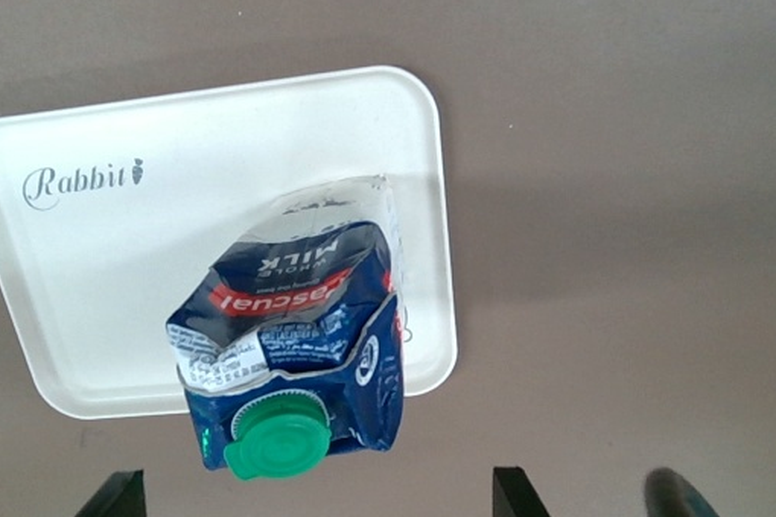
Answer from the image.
**Question:** Ignore everything else; how wide is the green cap? [centimeters] A rough figure will do. Answer in JSON.
**Answer:** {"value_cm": 3}

